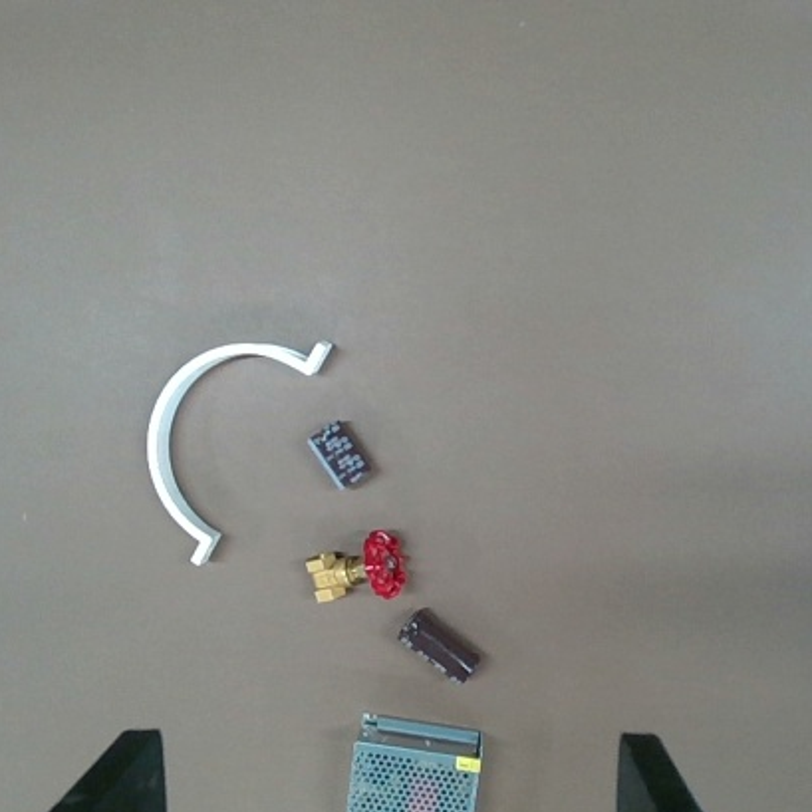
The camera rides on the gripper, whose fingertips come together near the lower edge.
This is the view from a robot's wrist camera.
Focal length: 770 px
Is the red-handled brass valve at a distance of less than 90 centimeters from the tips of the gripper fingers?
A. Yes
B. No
A

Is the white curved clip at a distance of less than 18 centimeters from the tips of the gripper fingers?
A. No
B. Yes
A

